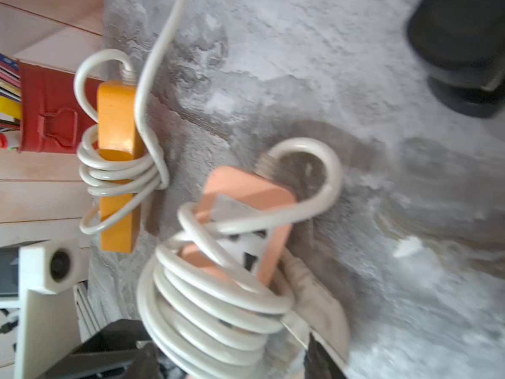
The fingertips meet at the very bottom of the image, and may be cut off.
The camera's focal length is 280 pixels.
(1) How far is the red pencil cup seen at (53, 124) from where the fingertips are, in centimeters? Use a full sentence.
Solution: The straight-line distance between the gripper tips and the red pencil cup seen at (53, 124) is 31.5 cm.
